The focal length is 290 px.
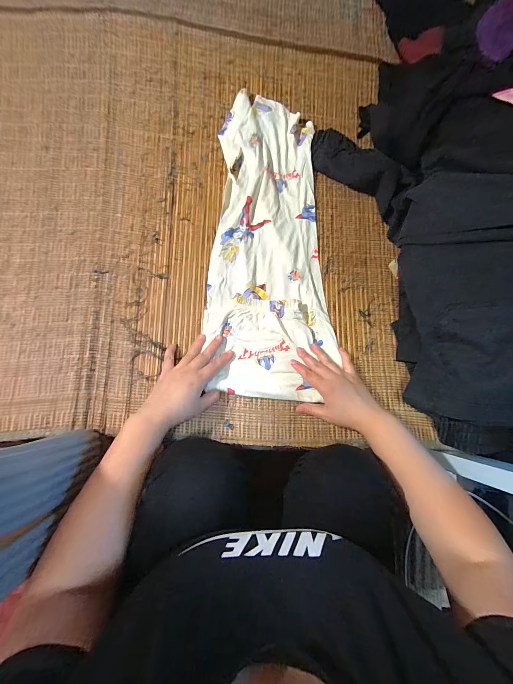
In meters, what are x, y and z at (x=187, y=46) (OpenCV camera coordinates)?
(-0.125, -0.539, 0.552)

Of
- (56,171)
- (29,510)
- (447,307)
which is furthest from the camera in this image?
(56,171)

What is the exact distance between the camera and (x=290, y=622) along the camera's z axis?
0.658 ft

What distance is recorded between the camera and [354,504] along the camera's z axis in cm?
33.2

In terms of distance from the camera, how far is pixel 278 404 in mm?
473

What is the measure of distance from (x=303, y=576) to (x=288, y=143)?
647 mm

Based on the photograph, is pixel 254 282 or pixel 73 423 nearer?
pixel 73 423

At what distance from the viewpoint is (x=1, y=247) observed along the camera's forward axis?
1.645 feet

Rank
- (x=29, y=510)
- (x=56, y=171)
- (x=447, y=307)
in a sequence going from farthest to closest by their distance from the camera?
(x=56, y=171) → (x=447, y=307) → (x=29, y=510)

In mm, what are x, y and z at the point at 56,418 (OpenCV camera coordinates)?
(-289, 112, 432)

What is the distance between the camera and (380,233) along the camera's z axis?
544 millimetres

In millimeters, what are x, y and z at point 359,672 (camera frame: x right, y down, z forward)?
(66, 211, 178)

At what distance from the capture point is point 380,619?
0.687 ft

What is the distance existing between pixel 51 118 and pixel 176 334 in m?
0.444

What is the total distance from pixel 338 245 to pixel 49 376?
524 millimetres

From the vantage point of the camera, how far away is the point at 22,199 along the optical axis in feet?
1.685

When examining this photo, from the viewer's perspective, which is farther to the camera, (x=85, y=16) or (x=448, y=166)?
(x=85, y=16)

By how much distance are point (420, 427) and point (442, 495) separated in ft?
0.461

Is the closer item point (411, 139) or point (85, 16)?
point (411, 139)

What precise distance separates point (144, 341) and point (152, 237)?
0.605ft

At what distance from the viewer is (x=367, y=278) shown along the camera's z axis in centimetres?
52.6

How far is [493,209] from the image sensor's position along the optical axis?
369 millimetres

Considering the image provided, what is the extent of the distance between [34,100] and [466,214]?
0.735 metres
